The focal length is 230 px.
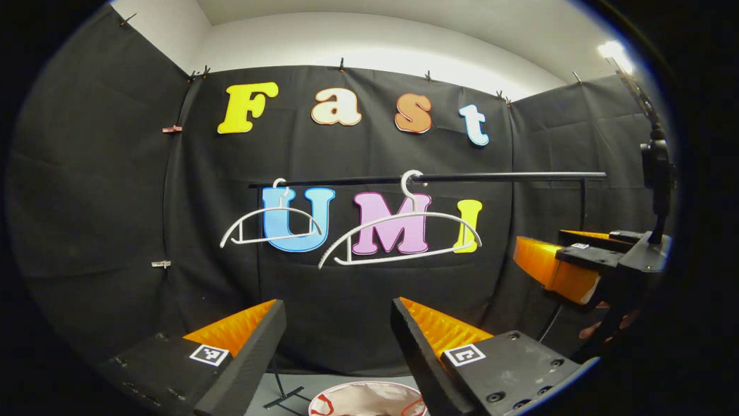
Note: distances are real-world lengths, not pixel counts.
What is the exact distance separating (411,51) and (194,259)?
1723mm

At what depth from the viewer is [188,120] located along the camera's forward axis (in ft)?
2.522

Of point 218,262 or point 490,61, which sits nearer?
point 218,262

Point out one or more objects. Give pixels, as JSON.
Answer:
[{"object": "laundry hamper", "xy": [339, 399]}, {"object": "black metal rail", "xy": [501, 177]}]

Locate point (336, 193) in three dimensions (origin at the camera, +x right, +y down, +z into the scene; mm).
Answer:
(-130, -64, 891)

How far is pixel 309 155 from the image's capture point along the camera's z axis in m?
0.881

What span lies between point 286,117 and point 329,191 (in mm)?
424

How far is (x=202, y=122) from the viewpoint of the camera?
785 mm

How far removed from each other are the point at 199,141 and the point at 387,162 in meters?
0.881

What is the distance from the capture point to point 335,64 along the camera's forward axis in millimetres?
925

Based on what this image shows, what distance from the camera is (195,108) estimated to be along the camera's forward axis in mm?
775

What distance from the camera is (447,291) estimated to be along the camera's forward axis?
3.143ft

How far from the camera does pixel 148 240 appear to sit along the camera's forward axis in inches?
24.42

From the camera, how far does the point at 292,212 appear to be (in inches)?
33.96

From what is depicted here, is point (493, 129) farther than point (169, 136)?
Yes

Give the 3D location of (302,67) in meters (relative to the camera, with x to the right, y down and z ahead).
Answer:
(-0.308, -0.789, 0.875)

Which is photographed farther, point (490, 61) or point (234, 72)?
point (490, 61)

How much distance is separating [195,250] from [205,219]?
0.583 feet
